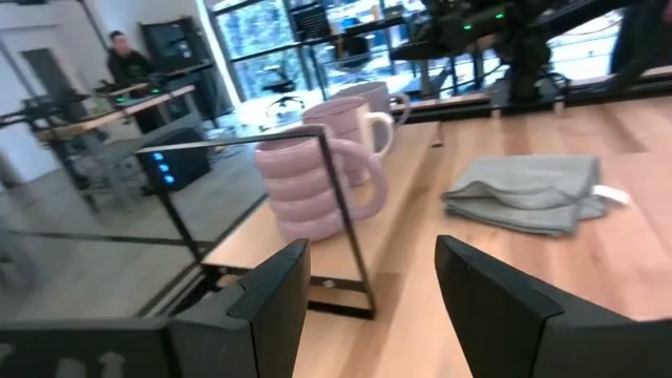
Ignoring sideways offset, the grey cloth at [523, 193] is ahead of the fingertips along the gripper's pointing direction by 27.0 cm.
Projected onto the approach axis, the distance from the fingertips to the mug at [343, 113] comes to 31.3 cm.
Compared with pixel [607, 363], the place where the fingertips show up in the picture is higher.
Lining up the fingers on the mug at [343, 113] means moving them 0.6 cm left and 0.5 cm up.
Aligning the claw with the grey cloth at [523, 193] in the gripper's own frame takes 20.1 cm right and 7.9 cm down.
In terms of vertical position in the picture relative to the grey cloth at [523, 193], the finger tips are further down.
